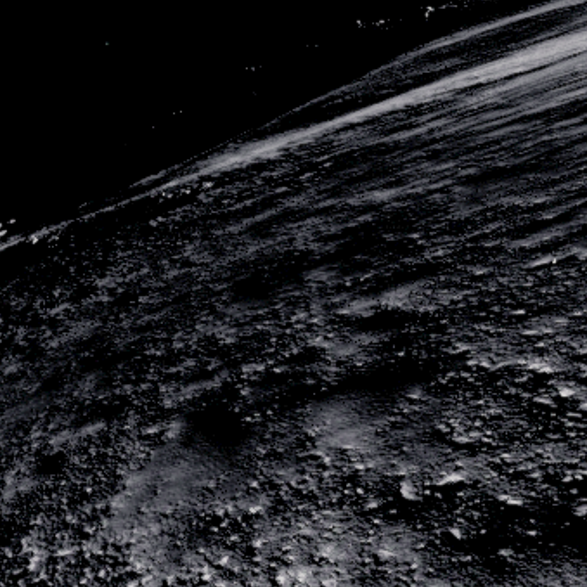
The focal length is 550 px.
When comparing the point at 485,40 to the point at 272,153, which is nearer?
the point at 272,153

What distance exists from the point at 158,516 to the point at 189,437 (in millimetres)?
1087

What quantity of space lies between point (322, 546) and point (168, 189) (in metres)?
30.1

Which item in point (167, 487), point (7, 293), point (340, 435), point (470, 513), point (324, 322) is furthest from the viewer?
point (7, 293)

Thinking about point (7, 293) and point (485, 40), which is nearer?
point (7, 293)

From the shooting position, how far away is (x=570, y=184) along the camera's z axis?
23.2ft

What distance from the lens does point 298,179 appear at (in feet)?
62.6

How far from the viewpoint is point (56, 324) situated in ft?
50.5

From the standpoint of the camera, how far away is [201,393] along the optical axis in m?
6.35

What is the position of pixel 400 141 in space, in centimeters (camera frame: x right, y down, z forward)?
(315, -467, 1702)

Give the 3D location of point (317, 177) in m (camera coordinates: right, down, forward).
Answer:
(0.71, -3.74, 17.63)

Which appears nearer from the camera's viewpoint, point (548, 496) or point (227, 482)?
point (548, 496)

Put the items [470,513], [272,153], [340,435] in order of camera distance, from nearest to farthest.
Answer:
1. [470,513]
2. [340,435]
3. [272,153]

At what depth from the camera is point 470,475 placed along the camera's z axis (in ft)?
11.3

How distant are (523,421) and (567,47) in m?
28.2

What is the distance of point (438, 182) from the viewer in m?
10.0

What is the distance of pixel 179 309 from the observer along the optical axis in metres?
10.5

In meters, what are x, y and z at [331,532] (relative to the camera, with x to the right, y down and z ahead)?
(0.18, 1.33, 3.50)

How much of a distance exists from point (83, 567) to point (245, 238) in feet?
34.0

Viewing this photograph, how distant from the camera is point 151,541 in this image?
4208 millimetres

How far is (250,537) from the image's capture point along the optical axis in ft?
12.4

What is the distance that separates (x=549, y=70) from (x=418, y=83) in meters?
24.7

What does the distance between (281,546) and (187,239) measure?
15374 mm
